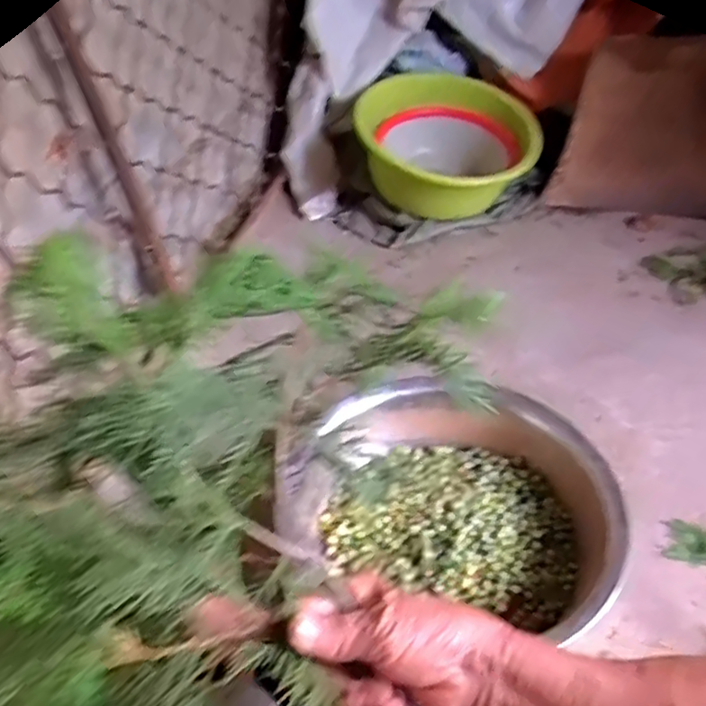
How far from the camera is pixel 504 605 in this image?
2.740 ft

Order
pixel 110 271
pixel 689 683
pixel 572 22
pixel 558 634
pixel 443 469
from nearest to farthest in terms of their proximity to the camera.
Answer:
1. pixel 689 683
2. pixel 558 634
3. pixel 443 469
4. pixel 110 271
5. pixel 572 22

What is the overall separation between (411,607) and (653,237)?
1485 millimetres

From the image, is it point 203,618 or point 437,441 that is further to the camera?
point 437,441

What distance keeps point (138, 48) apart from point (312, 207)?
22.94 inches

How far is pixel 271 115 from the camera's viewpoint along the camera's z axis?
5.277 ft

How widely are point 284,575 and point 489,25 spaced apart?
155.2 cm

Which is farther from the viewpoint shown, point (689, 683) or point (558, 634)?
point (558, 634)

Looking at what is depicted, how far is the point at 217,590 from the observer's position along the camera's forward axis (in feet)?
1.143

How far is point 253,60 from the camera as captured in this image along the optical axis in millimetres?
1599

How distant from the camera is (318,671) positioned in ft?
1.122

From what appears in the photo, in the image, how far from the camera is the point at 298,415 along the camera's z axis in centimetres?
40.0

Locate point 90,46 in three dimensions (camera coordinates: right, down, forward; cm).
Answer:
(-47.8, -55.8, 117.2)

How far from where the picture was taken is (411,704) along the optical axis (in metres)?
0.357

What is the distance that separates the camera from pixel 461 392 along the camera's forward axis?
100.4cm

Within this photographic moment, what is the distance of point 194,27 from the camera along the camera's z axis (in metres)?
1.348

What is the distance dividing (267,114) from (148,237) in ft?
1.823

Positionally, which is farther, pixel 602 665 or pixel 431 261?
pixel 431 261

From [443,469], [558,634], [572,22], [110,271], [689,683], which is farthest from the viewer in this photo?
[572,22]

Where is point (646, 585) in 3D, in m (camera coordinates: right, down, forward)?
(0.401, 0.319, 0.881)

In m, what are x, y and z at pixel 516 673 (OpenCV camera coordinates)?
(0.087, 0.171, 0.345)

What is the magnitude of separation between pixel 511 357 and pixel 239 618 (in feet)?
3.269

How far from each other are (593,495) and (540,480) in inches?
3.67
